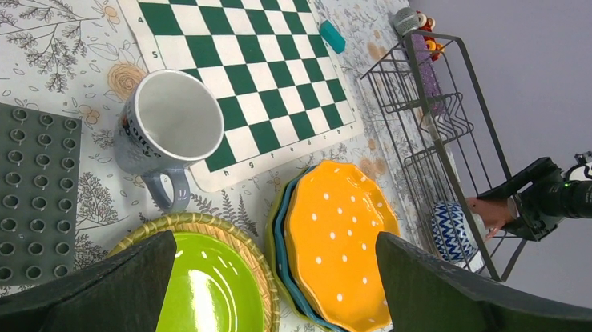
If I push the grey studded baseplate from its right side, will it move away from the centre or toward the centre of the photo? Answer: Away from the centre
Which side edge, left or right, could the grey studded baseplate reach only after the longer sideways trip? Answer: Right
